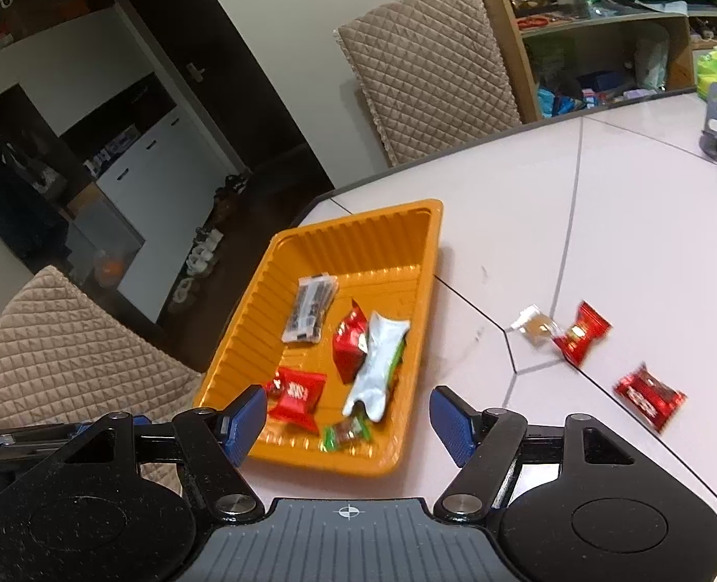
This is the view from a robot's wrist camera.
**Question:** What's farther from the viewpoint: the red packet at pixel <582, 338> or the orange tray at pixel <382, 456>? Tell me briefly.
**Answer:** The farther one is the red packet.

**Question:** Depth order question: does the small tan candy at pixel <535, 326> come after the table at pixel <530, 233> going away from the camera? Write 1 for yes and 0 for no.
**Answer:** 0

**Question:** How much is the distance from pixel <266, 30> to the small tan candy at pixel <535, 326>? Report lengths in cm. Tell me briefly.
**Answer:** ~129.1 cm

